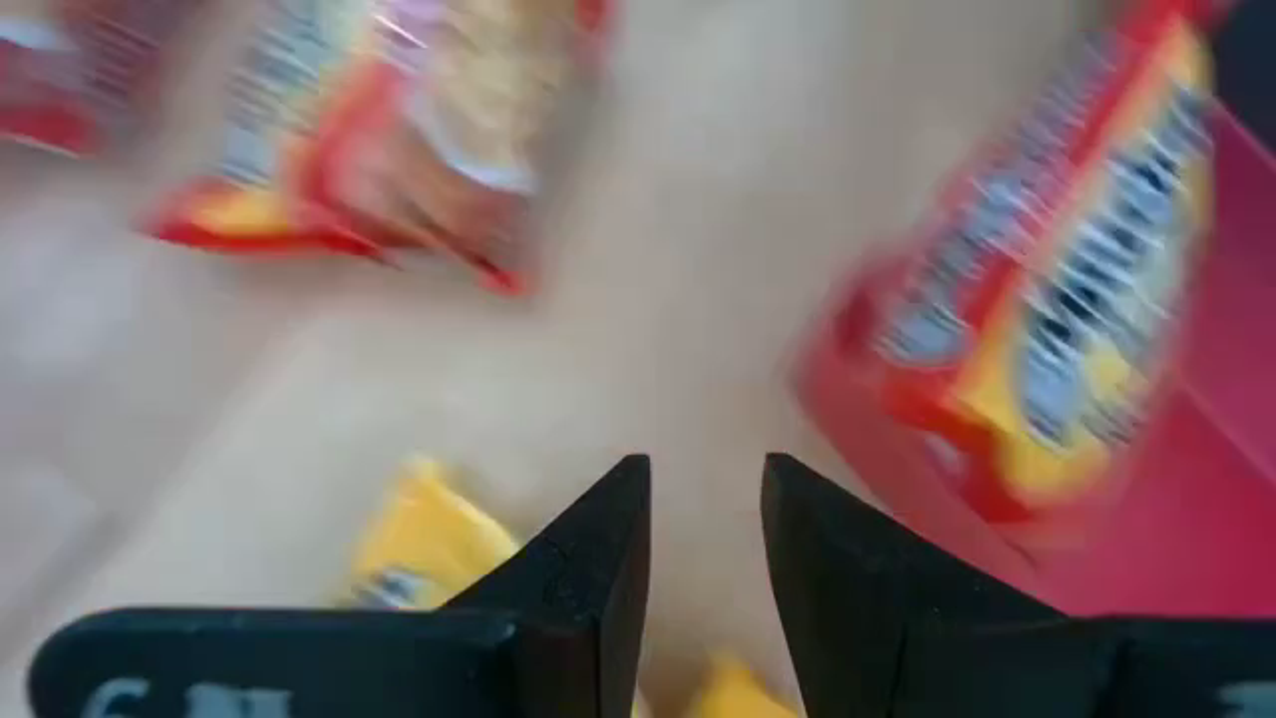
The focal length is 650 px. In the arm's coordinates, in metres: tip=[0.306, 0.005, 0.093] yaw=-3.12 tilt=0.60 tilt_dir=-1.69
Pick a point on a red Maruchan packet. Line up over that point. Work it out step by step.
Red Maruchan packet: pixel (1025, 340)
Where the gripper would land: (646, 502)
Error right in the picture ~ 0.063 m
Error up in the picture ~ 0.027 m
Picture right, in the arm's axes = (cos(yaw), sin(yaw)) = (cos(-3.12), sin(-3.12)) = (-1.000, -0.022)
Picture up, in the arm's axes = (-sin(yaw), cos(yaw)) = (0.022, -1.000)
Move = error right * picture right + error up * picture up = 0.063 * (-1.000, -0.022) + 0.027 * (0.022, -1.000) = (-0.062, -0.028) m
New position = tip + move = (0.306, 0.005) + (-0.062, -0.028) = (0.244, -0.023) m
Length of the move = sqrt((-0.062)**2 + (-0.028)**2) = 0.068 m
Lined up already (within 0.02 m)? 0.068 >= 0.02, so no
